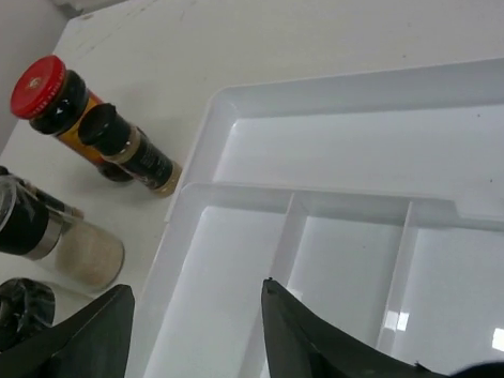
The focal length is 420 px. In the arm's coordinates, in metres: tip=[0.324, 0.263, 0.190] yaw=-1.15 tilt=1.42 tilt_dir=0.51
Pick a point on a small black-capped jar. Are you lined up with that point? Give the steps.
Small black-capped jar: at (121, 142)
Spot straight below the gripper: (338, 373)
Error right in the picture ≈ -0.129 m
Error up in the picture ≈ 0.191 m
Picture right, in the arm's axes = (cos(yaw), sin(yaw)) = (cos(-1.15), sin(-1.15)) = (0.408, -0.913)
Picture up, in the arm's axes = (-sin(yaw), cos(yaw)) = (0.913, 0.408)
Move = error right · picture right + error up · picture up = -0.129 · (0.408, -0.913) + 0.191 · (0.913, 0.408) = (0.122, 0.196) m
New position = tip + move = (0.324, 0.263) + (0.122, 0.196) = (0.446, 0.459) m
Length of the move = √(0.122² + 0.196²) = 0.231 m
Lined up (within 0.02 m)? 0.231 ≥ 0.02, so no
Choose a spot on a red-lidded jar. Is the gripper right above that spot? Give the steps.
Red-lidded jar: at (50, 96)
Spot straight below the gripper: (338, 373)
Error right in the picture ≈ -0.171 m
Error up in the picture ≈ 0.228 m
Picture right, in the arm's axes = (cos(yaw), sin(yaw)) = (cos(-1.15), sin(-1.15)) = (0.408, -0.913)
Picture up, in the arm's axes = (-sin(yaw), cos(yaw)) = (0.913, 0.408)
Move = error right · picture right + error up · picture up = -0.171 · (0.408, -0.913) + 0.228 · (0.913, 0.408) = (0.138, 0.249) m
New position = tip + move = (0.324, 0.263) + (0.138, 0.249) = (0.462, 0.512) m
Length of the move = √(0.138² + 0.249²) = 0.285 m
Lined up (within 0.02 m)? 0.285 ≥ 0.02, so no
